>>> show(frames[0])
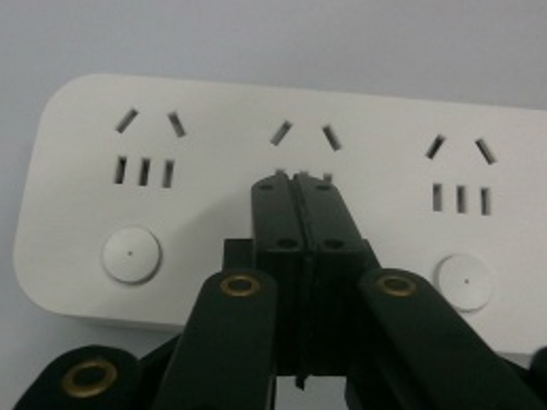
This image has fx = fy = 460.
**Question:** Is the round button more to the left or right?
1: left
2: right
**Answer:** 1

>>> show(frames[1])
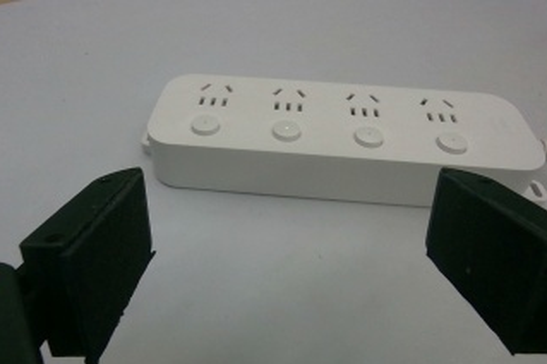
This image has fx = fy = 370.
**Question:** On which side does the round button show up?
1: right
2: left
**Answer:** 1

